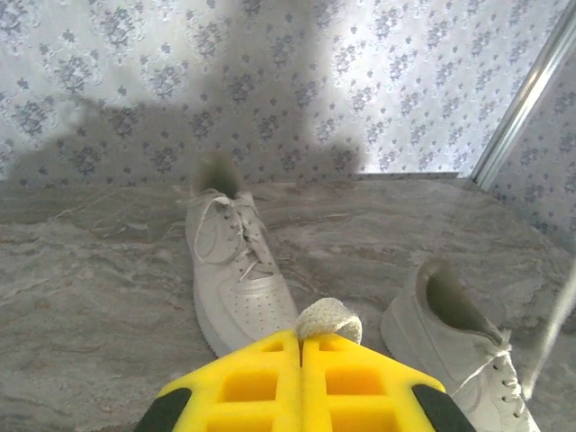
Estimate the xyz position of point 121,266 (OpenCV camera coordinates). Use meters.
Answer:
(-0.209, 0.062, 0.431)

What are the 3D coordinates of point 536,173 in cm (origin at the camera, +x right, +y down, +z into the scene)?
(56.5, -10.0, 80.8)

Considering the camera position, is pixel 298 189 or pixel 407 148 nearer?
pixel 298 189

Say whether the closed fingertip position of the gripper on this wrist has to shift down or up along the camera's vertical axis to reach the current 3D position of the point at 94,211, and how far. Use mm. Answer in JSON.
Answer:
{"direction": "up", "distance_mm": 42}

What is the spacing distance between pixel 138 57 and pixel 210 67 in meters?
0.099

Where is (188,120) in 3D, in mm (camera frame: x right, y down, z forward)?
(-165, -154, 561)

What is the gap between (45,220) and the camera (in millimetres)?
466

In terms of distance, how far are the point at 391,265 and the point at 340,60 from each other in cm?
35.1

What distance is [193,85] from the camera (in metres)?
0.532

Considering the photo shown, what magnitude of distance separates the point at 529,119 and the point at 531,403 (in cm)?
66.9

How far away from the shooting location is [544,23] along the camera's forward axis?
710 millimetres

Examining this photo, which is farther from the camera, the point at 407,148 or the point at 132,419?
the point at 407,148

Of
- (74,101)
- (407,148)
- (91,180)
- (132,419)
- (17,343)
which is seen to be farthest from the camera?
(407,148)

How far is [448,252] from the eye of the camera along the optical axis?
60.1 centimetres

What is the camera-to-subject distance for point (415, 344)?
359 millimetres

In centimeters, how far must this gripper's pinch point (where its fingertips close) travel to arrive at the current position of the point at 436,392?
4.0

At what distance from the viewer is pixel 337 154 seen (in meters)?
0.718

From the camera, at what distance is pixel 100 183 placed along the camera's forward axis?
1.853 ft

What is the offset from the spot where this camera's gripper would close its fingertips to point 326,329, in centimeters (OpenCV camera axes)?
(0.7, -0.9, -1.1)

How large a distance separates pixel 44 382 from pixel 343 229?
1.430 ft

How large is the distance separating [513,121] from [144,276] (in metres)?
0.860

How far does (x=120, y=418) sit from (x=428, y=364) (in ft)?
0.932

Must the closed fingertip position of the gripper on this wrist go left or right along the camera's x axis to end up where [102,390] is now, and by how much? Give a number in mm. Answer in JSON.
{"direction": "left", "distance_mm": 172}

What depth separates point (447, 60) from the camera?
0.679m

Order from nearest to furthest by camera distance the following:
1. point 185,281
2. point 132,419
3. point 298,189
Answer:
point 132,419 < point 185,281 < point 298,189

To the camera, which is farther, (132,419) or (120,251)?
(120,251)

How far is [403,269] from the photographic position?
1.770ft
